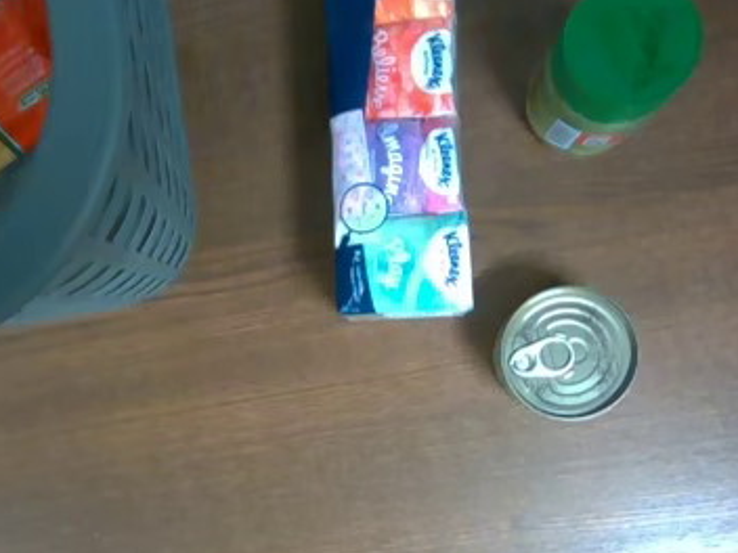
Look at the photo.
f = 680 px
<question>The round tin can near (567, 352) width? A rough figure will do. Reply in plain English.</question>
<answer>Looks like 0.07 m.</answer>
<question>How far from the round tin can near (567, 352) is the green-lidded jar near (621, 61)? A rough figure will do. Reply in plain English.</question>
<answer>Roughly 0.15 m.</answer>
<question>What depth does the camera see the round tin can near (567, 352) at? A rough figure will do. Reply in plain English.</question>
<answer>Looks like 0.39 m.</answer>
